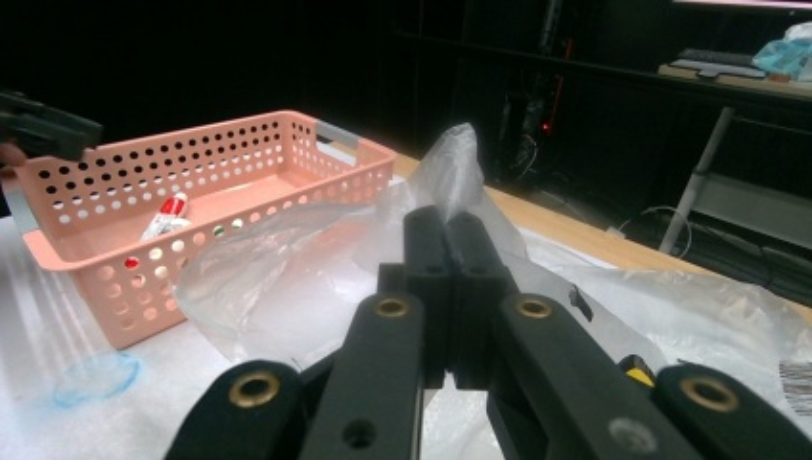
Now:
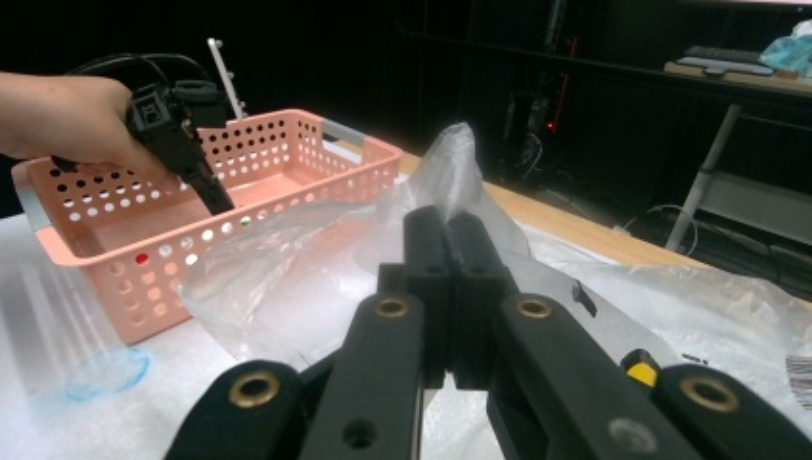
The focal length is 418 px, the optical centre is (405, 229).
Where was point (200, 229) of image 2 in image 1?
[192, 231]
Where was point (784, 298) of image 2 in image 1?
[777, 303]
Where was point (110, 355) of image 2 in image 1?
[99, 360]
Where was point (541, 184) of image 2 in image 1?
[536, 186]
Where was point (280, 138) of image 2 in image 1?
[274, 140]
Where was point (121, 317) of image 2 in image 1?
[111, 321]
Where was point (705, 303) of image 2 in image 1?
[699, 308]
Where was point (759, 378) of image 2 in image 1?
[753, 383]
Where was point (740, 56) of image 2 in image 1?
[733, 59]
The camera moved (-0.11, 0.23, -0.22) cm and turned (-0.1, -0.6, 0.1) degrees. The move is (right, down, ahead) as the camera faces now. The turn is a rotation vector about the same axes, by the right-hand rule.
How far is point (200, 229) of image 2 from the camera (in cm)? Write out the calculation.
In image 1: (192, 231)
Lens distortion: small
With the camera's turn undone = (192, 231) rotated by (0.1, 0.6, -0.1) degrees = (197, 231)
Shift in x = 197 - 200 = -3 px, too small to triangulate
Depth by eye ≈ 29.7 cm
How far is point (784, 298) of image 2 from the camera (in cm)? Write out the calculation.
In image 1: (777, 303)
Lens distortion: small
With the camera's turn undone = (777, 303) rotated by (0.1, 0.6, -0.1) degrees = (785, 302)
Shift in y = 302 - 298 = 4 px, too small to triangulate
Depth by eye ≈ 25.2 cm
